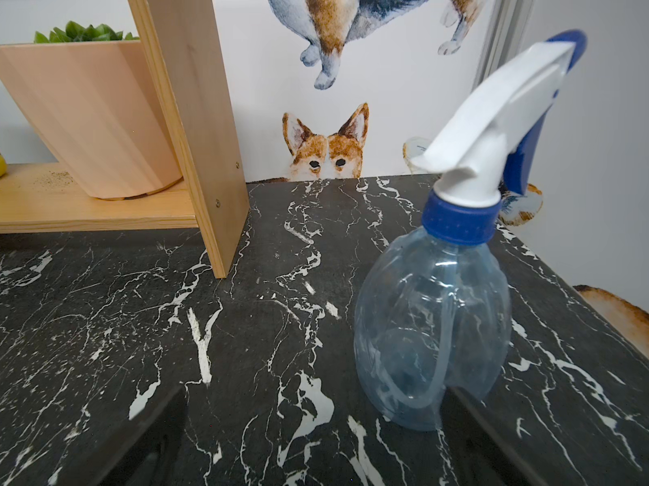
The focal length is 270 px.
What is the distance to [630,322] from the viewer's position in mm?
305

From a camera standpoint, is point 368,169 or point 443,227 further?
point 368,169

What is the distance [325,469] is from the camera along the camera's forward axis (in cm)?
6.5

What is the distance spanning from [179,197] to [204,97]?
9.7 cm

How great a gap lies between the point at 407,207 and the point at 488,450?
1.167 ft

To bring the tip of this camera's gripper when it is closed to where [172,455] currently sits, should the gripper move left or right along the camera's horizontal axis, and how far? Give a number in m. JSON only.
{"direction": "left", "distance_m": 0.044}

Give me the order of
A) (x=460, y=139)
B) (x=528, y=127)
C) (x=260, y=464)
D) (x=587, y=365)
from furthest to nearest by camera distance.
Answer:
(x=587, y=365)
(x=260, y=464)
(x=528, y=127)
(x=460, y=139)

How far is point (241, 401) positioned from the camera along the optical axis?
0.634ft

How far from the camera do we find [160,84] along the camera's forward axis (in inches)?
7.95

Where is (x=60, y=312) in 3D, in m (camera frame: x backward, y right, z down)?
(-0.257, -0.261, 0.064)

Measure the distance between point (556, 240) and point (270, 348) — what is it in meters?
0.384

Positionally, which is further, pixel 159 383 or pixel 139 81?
pixel 139 81

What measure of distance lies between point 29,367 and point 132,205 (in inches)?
5.91

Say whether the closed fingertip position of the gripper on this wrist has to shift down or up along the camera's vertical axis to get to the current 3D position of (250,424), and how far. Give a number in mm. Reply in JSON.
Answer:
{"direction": "down", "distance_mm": 63}

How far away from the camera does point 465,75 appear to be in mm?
469

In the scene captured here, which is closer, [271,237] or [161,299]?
[161,299]

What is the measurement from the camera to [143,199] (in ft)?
0.904

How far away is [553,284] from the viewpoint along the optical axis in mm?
284

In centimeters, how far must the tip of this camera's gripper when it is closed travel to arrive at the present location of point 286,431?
10.8

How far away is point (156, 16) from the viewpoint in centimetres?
18.7

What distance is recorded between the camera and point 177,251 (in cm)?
33.1

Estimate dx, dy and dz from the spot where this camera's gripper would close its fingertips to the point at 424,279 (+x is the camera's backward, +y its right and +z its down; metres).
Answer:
(-0.044, 0.053, -0.034)

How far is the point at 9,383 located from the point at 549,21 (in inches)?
25.84

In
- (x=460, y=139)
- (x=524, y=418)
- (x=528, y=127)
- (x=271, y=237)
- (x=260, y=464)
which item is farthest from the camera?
(x=271, y=237)

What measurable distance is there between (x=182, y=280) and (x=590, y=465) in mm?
347

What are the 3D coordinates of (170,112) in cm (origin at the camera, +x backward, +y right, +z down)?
(-21.3, -12.3, -9.7)

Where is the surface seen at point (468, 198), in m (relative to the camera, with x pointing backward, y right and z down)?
(-0.120, 0.062, -0.018)
